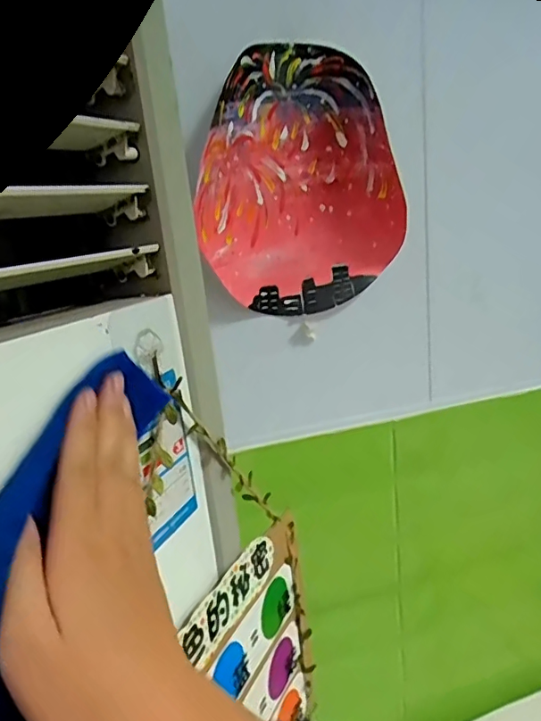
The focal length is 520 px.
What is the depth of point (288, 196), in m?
0.584
